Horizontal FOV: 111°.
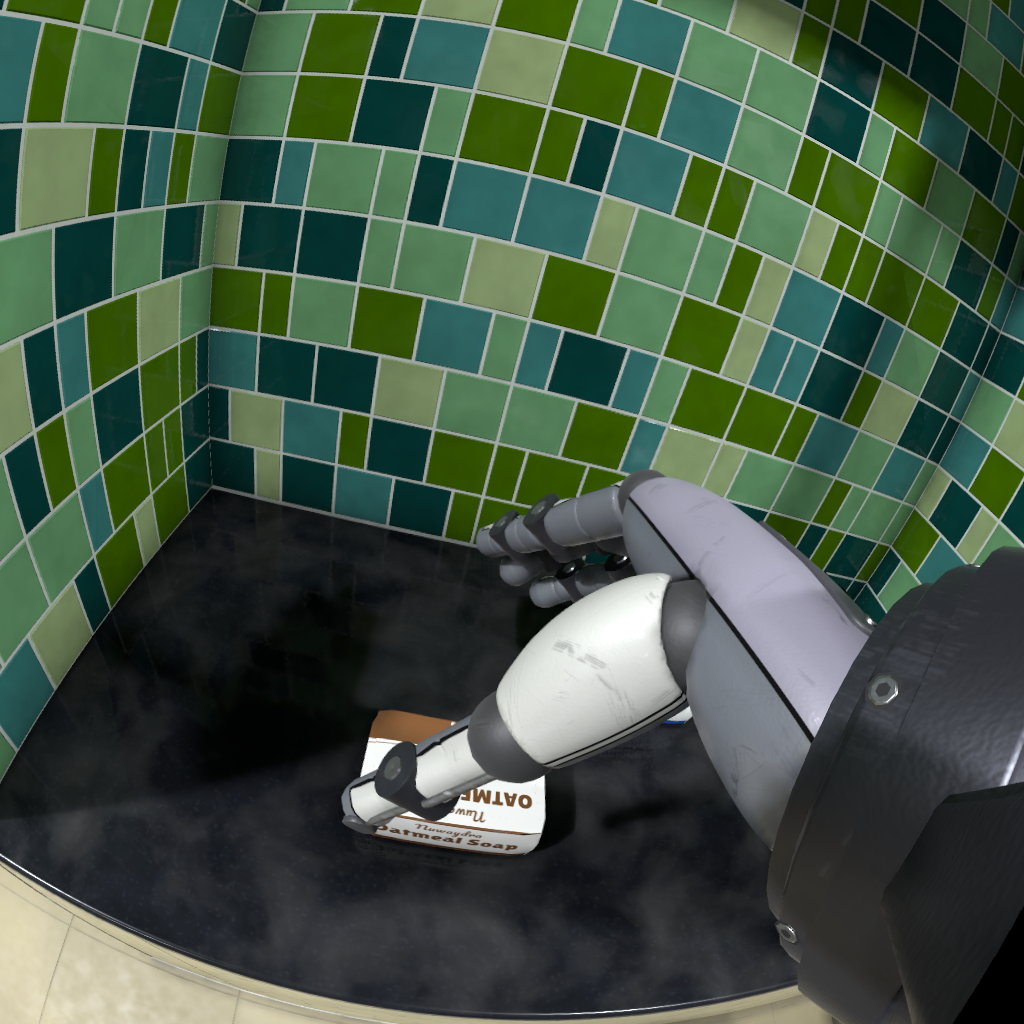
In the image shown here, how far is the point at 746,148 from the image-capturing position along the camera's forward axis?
273mm

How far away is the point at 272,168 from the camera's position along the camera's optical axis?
11.21 inches

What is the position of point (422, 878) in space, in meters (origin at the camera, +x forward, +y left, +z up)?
(0.213, 0.044, -0.179)

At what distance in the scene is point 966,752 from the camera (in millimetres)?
28

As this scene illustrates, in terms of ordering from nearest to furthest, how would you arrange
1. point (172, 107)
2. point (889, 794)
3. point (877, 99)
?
point (889, 794), point (172, 107), point (877, 99)

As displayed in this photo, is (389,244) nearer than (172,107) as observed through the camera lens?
No

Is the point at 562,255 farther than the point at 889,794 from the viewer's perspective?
Yes

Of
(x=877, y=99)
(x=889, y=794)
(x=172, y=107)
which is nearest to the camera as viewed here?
(x=889, y=794)

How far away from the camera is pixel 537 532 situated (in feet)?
0.499

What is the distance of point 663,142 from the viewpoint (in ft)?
0.909

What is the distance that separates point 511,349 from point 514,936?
35.6cm

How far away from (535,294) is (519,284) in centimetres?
1.3

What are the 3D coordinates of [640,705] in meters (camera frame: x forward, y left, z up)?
(0.076, -0.020, -0.030)

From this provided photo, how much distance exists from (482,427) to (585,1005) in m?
0.373

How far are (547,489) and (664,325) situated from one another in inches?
6.16

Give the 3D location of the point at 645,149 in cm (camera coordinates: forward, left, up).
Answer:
(28.0, -8.7, 23.5)

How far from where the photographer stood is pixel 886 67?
0.218 meters

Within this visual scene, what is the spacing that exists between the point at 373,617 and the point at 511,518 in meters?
0.220

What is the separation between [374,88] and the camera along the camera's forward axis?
10.18 inches

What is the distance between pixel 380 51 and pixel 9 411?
0.991 feet

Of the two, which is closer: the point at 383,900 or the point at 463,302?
the point at 383,900

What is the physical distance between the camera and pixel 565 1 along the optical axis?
22.4 centimetres

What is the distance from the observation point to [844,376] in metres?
0.357
